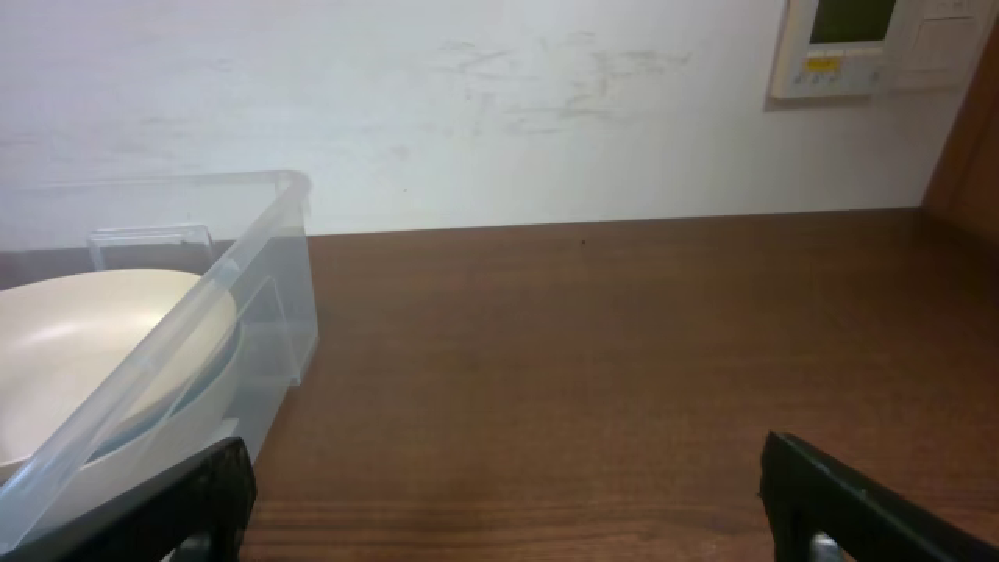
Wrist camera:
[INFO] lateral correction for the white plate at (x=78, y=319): left
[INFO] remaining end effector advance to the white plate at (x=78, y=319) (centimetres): 24.6
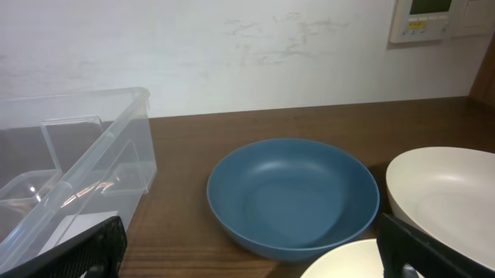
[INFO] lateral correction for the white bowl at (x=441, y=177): right
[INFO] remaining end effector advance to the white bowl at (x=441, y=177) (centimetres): 21.6
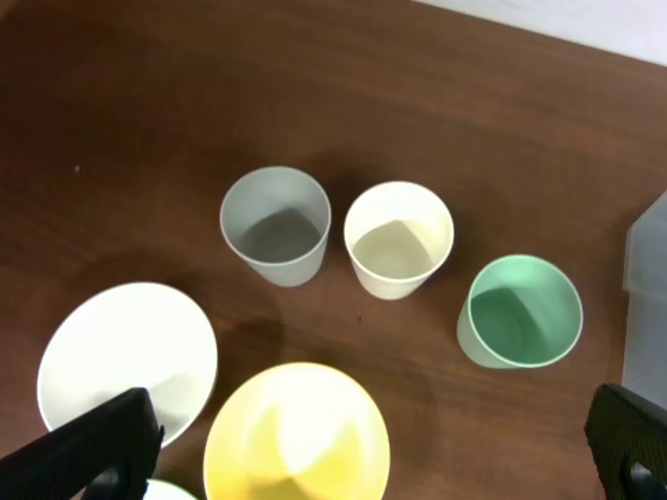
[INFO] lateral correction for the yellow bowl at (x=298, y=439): left
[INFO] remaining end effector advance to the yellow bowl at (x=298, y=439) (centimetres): 16.8
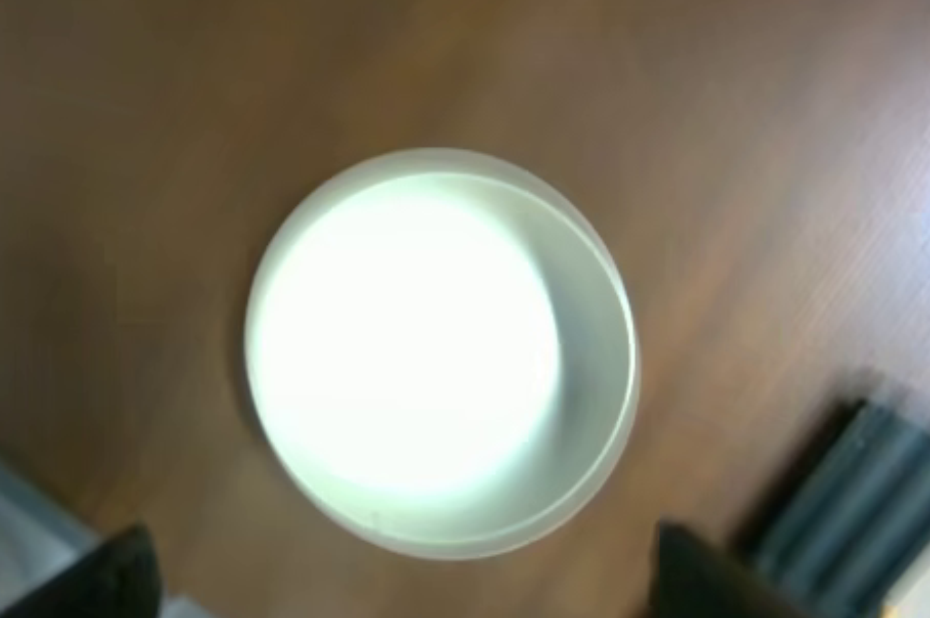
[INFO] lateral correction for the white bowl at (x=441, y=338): right
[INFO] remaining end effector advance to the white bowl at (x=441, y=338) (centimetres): 27.2
